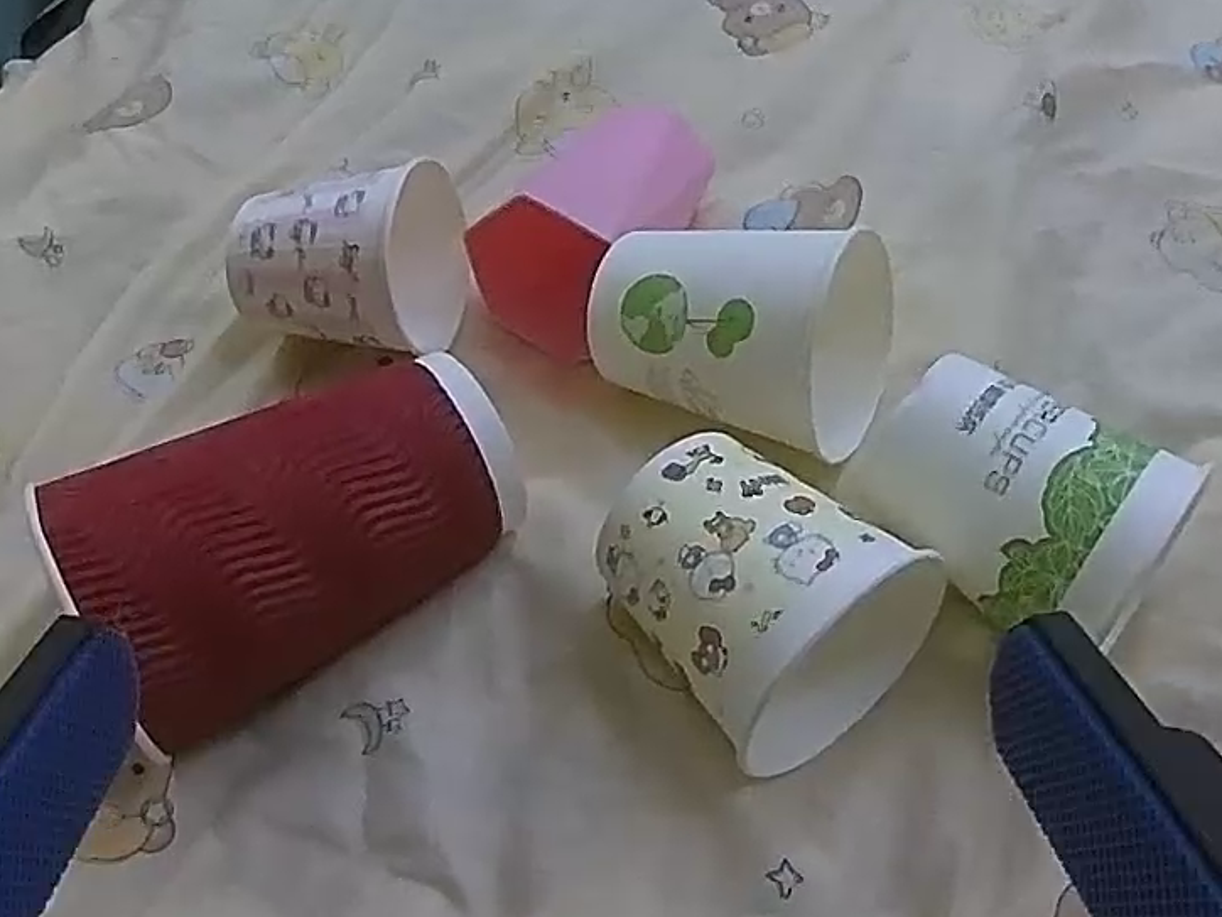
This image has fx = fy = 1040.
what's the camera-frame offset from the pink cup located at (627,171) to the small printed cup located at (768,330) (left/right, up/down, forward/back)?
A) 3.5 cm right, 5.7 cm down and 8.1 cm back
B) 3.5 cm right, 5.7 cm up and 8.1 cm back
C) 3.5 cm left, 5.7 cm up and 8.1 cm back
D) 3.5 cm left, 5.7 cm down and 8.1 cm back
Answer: A
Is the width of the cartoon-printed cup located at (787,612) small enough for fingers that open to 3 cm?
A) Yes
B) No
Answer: B
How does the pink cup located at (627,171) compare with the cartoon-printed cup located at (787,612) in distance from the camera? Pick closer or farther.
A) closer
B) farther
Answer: B
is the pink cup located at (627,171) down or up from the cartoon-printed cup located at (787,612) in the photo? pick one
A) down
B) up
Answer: B
